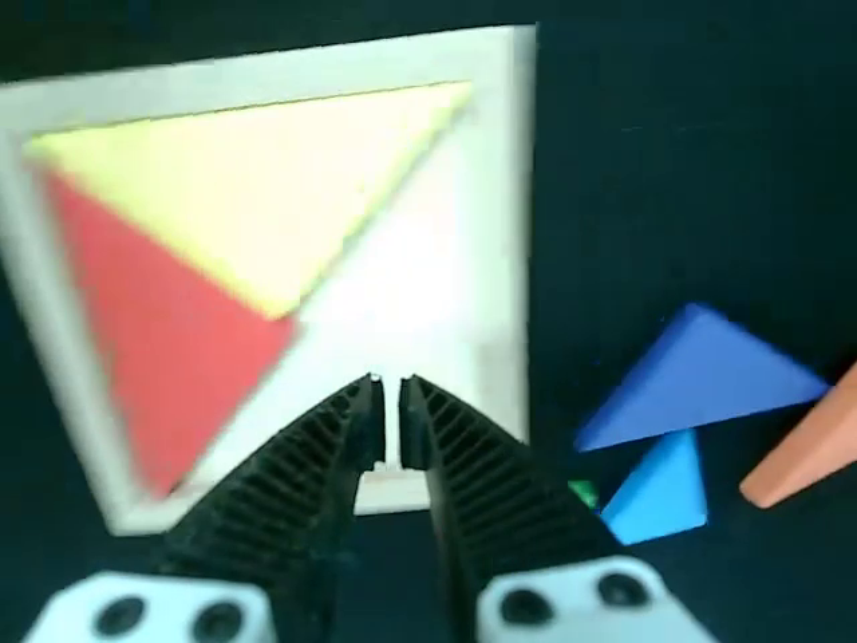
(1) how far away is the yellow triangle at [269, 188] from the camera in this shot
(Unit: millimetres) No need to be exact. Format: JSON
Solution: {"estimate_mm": 141}
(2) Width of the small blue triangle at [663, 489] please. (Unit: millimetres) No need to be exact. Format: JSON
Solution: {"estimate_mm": 27}
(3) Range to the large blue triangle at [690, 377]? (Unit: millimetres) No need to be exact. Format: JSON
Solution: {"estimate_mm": 161}
